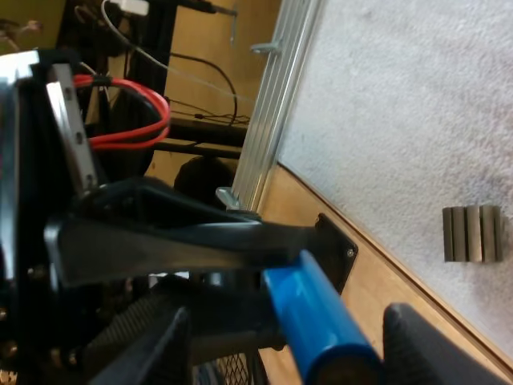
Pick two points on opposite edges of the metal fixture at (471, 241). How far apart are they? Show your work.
Real size ≈ 3.9 cm
Edge pixels: (470, 206), (473, 261)
Apparent size = √((473 - 470)² + (261 - 206)²) = 55 px
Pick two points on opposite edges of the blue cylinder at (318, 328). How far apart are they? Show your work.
Real size ≈ 1.6 cm
Edge pixels: (288, 345), (348, 313)
Apparent size = √((348 - 288)² + (345 - 313)²) = 68 px
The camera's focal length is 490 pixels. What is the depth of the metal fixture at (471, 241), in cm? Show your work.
Distance from the camera = focal length × real size / apparent size = 490 × 3.9 / 55 = 34.7 cm
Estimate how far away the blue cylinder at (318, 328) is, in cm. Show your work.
Distance from the camera = focal length × real size / apparent size = 490 × 1.6 / 68 = 11.5 cm
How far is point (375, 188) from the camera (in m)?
0.492
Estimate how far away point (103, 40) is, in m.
1.284
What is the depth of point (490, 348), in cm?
36.9
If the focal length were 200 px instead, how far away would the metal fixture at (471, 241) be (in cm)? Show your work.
Distance from the camera = focal length × real size / apparent size = 200 × 3.9 / 55 = 14.2 cm
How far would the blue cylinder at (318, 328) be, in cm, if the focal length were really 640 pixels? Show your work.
Distance from the camera = focal length × real size / apparent size = 640 × 1.6 / 68 = 15.1 cm
